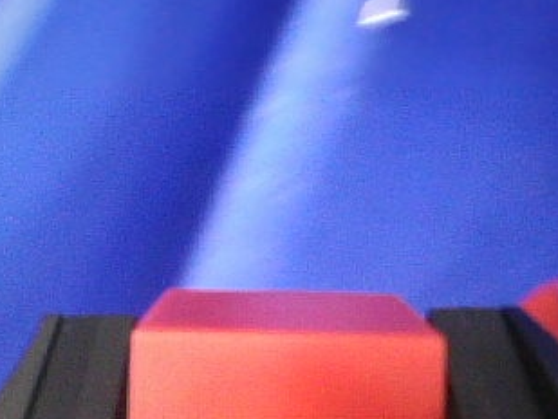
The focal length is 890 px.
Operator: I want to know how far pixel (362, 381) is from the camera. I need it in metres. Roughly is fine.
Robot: 0.09m.
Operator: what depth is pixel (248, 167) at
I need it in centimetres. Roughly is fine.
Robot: 41cm.
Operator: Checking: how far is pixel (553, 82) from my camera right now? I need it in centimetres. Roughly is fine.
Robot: 41cm.
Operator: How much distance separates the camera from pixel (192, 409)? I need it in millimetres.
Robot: 91mm.
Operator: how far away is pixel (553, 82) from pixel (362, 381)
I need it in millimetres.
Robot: 353mm.
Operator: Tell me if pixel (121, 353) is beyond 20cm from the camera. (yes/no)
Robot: No.
